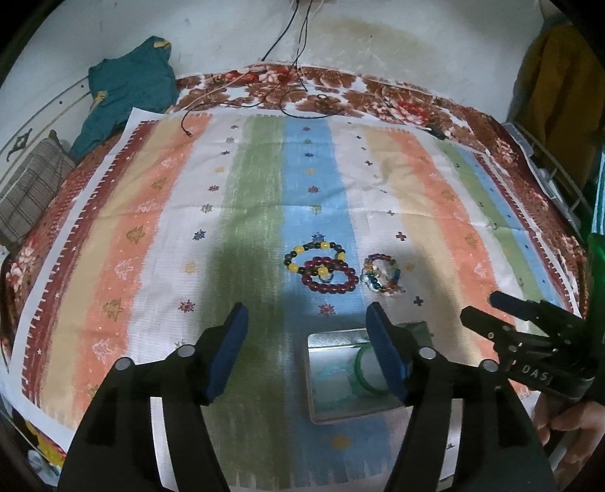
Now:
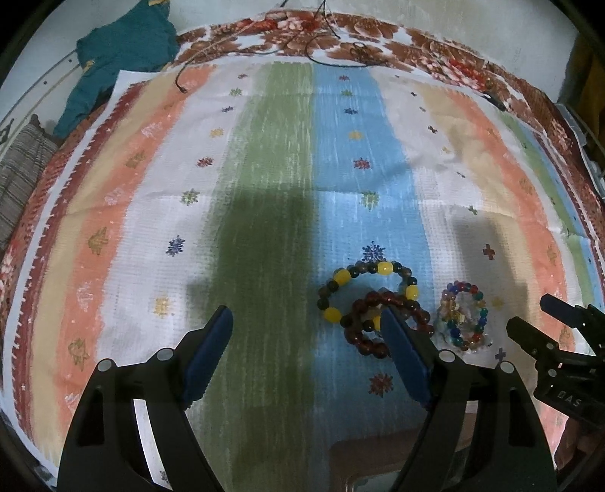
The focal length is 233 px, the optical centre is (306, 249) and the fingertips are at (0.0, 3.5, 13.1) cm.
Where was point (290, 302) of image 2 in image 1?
[268, 263]
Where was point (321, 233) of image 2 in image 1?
[286, 227]
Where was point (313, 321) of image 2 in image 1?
[282, 273]
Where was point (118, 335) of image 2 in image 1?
[153, 290]
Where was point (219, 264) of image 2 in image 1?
[227, 243]
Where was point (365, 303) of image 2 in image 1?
[313, 263]
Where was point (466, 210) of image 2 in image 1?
[385, 213]
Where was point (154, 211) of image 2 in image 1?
[181, 216]
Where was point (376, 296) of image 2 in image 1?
[319, 259]
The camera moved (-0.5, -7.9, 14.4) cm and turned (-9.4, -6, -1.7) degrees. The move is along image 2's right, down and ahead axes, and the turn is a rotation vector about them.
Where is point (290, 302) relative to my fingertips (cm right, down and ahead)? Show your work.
Match in image 1: (268, 263)
Lens distortion: small
With the camera's turn undone = (268, 263) rotated by (9.4, 6, 1.7) degrees = (293, 224)
Disparity in y = 224 - 302 = -78 px
Pixels from centre = 224 - 249 = -25 px
Depth = (focal length * move down - pixels from centre * move ahead) / disparity = (233 * (-7.9) - (-25) * 14.4) / (-78) = (-1840.7 - (-360)) / (-78) = -1480.7 / (-78) = 19.0 cm
Right of the camera = (x - centre x) * depth / focal length = (290 - 306) * 19.0 / 233 = -1.3 cm
Down from the camera = (y - centre y) * depth / focal length = (302 - 249) * 19.0 / 233 = 4.3 cm
From the fingertips = (right, down, depth) - fingertips = (-1.3, 4.3, 19.0) - (0.0, 3.5, 13.1) = (-1.3, 0.8, 5.9) cm
Between the fingers? no
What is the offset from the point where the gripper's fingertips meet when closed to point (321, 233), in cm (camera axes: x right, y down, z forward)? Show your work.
Match in image 1: (286, 227)
Lens distortion: small
With the camera's turn undone = (286, 227) rotated by (9.4, 6, 1.7) degrees = (312, 187)
Disparity in y = 187 - 233 = -46 px
Pixels from centre = 187 - 249 = -62 px
Depth = (focal length * move down - pixels from centre * move ahead) / disparity = (233 * (-7.9) - (-62) * 14.4) / (-46) = (-1840.7 - (-892.8)) / (-46) = -947.9 / (-46) = 20.6 cm
Right of the camera = (x - centre x) * depth / focal length = (321 - 306) * 20.6 / 233 = 1.3 cm
Down from the camera = (y - centre y) * depth / focal length = (233 - 249) * 20.6 / 233 = -1.4 cm
From the fingertips = (right, down, depth) - fingertips = (1.3, -1.4, 20.6) - (0.0, 3.5, 13.1) = (1.3, -4.9, 7.5) cm
Between the fingers? no
